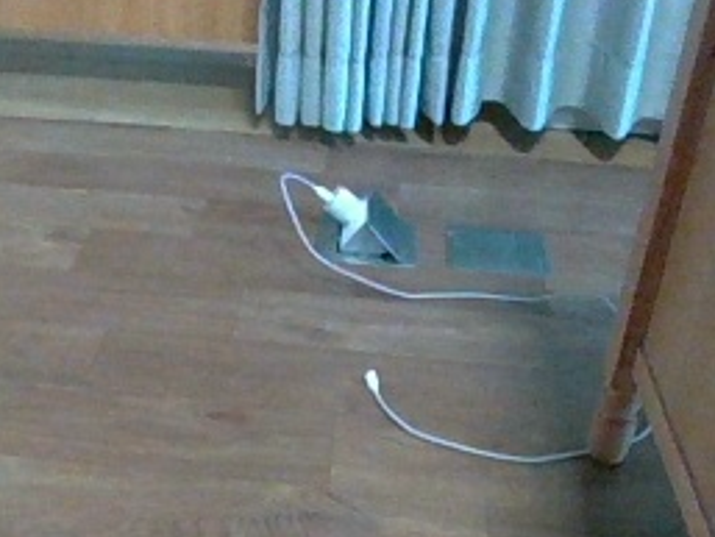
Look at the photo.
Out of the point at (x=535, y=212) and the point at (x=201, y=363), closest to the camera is the point at (x=201, y=363).
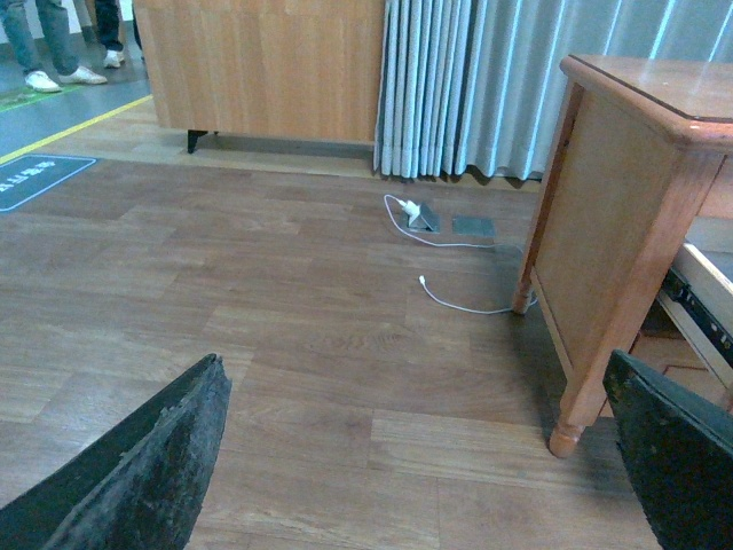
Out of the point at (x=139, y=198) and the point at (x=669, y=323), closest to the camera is the point at (x=669, y=323).
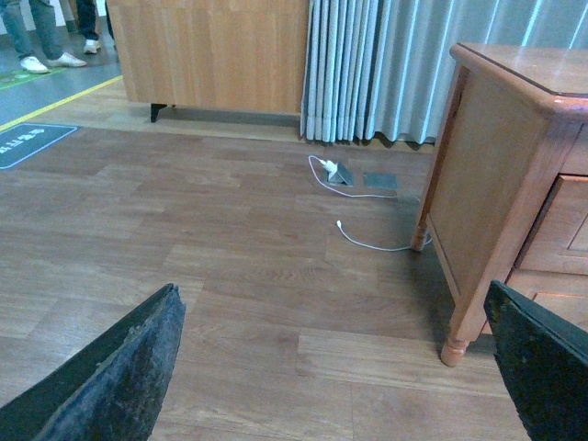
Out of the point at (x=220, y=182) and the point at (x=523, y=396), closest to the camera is the point at (x=523, y=396).
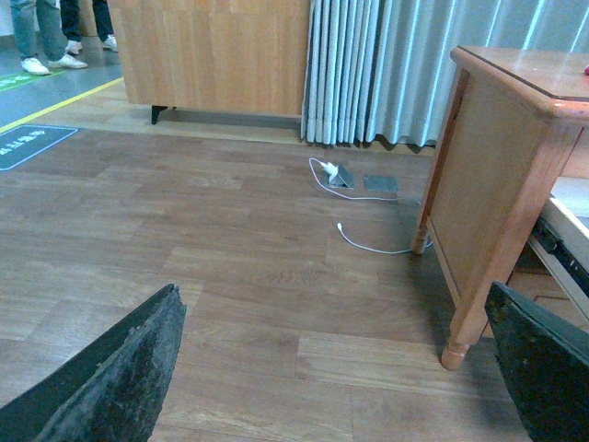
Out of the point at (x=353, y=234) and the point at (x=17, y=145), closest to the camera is the point at (x=353, y=234).
